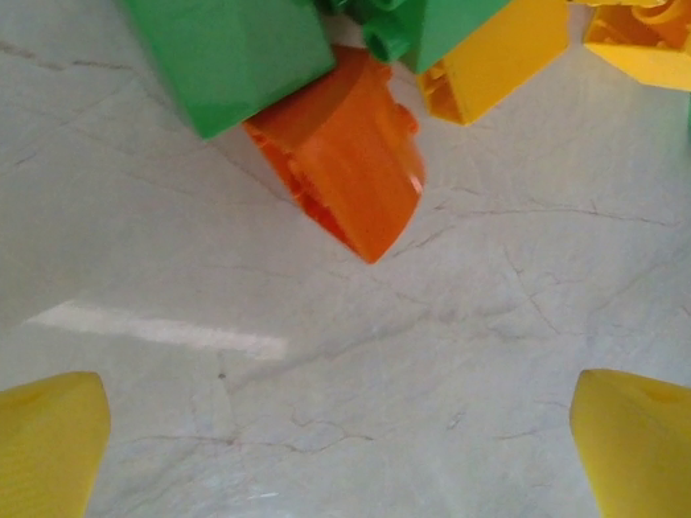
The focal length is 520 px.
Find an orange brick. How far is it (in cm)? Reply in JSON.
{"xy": [342, 169], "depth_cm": 9.6}
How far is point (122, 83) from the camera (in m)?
0.10
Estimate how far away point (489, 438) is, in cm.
20.7
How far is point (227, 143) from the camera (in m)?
0.12
